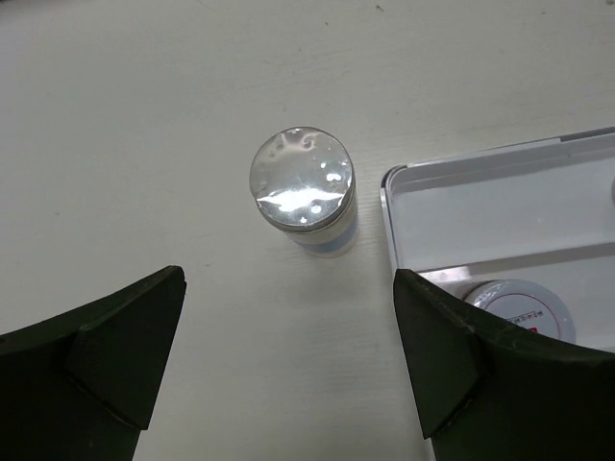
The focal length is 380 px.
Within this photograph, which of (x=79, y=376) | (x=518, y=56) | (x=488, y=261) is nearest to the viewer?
(x=79, y=376)

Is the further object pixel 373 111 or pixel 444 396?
pixel 373 111

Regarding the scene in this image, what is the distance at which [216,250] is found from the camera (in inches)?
14.22

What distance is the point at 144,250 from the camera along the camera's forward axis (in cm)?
37.4

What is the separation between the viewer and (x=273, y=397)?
0.33 m

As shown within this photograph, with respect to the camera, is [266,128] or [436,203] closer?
[436,203]

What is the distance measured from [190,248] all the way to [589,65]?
399mm

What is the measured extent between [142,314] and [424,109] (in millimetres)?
320

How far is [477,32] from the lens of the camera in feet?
1.16

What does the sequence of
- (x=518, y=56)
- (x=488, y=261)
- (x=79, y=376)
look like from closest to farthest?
(x=79, y=376) → (x=488, y=261) → (x=518, y=56)

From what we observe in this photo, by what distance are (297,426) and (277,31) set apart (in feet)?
1.26

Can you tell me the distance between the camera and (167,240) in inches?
14.61

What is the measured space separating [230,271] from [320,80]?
0.679ft

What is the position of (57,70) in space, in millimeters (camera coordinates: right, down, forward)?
(-280, -189, 430)

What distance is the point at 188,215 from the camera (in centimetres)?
37.2

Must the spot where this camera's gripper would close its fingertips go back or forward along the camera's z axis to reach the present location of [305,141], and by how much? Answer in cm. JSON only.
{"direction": "forward", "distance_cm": 5.5}

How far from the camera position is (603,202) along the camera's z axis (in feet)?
1.00

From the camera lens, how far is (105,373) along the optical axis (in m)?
0.09

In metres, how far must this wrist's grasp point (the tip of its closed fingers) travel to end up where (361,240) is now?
0.20

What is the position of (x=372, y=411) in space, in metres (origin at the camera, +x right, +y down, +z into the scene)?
(0.061, 0.149, 0.316)

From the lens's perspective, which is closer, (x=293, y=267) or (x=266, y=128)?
(x=293, y=267)

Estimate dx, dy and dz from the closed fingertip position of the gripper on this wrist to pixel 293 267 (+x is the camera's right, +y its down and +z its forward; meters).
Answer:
(-0.001, 0.014, 0.197)

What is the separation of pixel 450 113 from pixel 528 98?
0.07m

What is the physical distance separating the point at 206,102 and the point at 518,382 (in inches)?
15.30

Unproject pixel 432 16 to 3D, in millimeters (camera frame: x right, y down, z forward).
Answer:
(129, -212, 364)

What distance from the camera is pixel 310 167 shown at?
202mm

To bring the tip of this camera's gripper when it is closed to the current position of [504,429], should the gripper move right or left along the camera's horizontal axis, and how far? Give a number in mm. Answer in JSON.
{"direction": "right", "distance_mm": 43}
